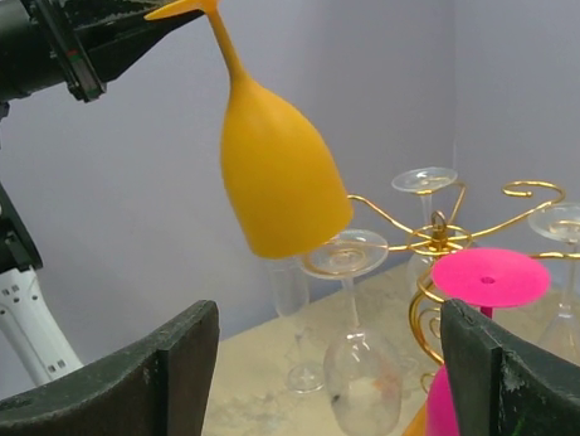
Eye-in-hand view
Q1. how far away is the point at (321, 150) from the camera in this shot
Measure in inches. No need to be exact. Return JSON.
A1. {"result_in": 14}

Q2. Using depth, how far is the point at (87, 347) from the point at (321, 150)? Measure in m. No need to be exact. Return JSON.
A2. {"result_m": 0.66}

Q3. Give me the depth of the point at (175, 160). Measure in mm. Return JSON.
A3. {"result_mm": 806}

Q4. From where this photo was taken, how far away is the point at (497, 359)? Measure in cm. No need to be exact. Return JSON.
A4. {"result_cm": 9}

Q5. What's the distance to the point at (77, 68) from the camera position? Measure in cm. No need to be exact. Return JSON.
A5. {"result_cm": 33}

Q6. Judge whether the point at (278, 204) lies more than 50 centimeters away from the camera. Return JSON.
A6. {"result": false}

